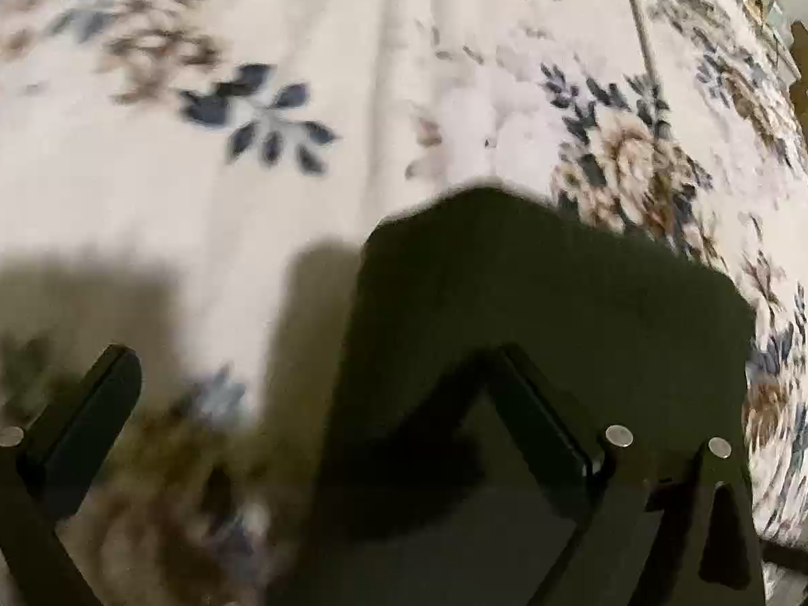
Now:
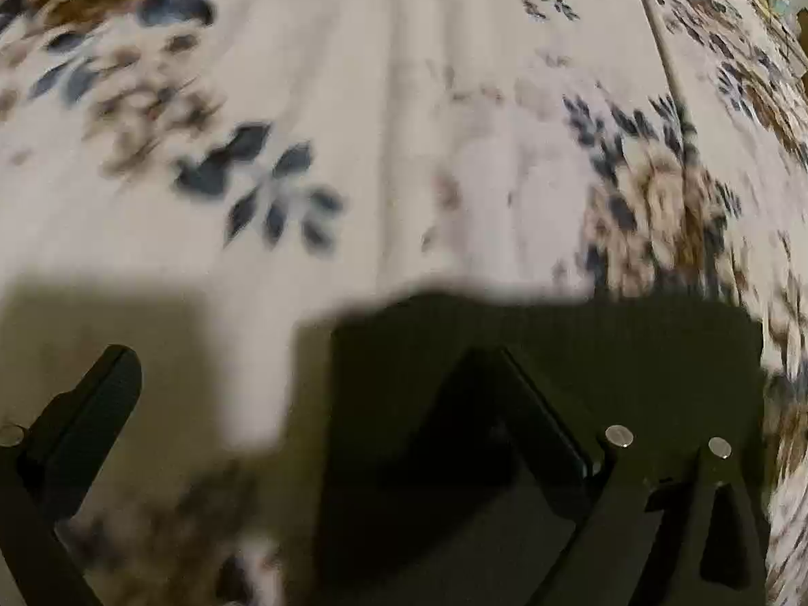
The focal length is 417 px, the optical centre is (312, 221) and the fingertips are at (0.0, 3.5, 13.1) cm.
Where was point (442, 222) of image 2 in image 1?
[424, 156]
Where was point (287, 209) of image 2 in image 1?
[283, 137]
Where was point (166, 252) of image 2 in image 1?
[170, 170]
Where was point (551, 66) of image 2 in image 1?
[532, 37]
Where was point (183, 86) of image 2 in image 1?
[192, 30]
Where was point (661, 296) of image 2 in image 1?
[633, 250]
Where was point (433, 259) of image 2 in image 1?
[415, 185]
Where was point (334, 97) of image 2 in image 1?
[330, 46]
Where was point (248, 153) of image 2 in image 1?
[250, 88]
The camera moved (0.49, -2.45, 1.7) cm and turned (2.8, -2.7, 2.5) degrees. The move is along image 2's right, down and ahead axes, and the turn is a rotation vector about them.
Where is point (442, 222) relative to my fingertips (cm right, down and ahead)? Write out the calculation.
Same point in image 1: (424, 156)
Lens distortion: small
Without the rotation = (424, 156) rotated by (-2.8, 2.7, -2.5) degrees = (442, 171)
Parallax in y = 171 - 222 = -51 px
Pixels from centre = 171 - 221 = -50 px
Depth = (focal length * move down - pixels from centre * move ahead) / parallax = (417 * (-2.45) - (-50) * 1.7) / (-51) = (-1021.65 - (-85)) / (-51) = -936.65 / (-51) = 18.4 cm
Right of the camera ≈ 5.9 cm
Down from the camera ≈ 0.1 cm
From the fingertips = (right, down, depth) - fingertips = (5.9, 0.1, 18.4) - (0.0, 3.5, 13.1) = (5.9, -3.4, 5.3) cm
Would closing now pinch that exact spot? no
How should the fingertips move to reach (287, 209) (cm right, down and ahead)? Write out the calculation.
Same point in image 1: (283, 137)
Lens distortion: small
Without the rotation = (283, 137) rotated by (-2.8, 2.7, -2.5) degrees = (300, 159)
Parallax in y = 159 - 209 = -50 px
Pixels from centre = 159 - 221 = -62 px
Depth = (focal length * move down - pixels from centre * move ahead) / parallax = (417 * (-2.45) - (-62) * 1.7) / (-50) = (-1021.65 - (-105.4)) / (-50) = -916.25 / (-50) = 18.3 cm
Right of the camera = (x - centre x) * depth / focal length = (287 - 312) * 18.3 / 417 = -1.1 cm
Down from the camera = (y - centre y) * depth / focal length = (209 - 221) * 18.3 / 417 = -0.5 cm
From the fingertips = (right, down, depth) - fingertips = (-1.1, -0.5, 18.3) - (0.0, 3.5, 13.1) = (-1.1, -4.0, 5.2) cm
Would closing now pinch that exact spot? no
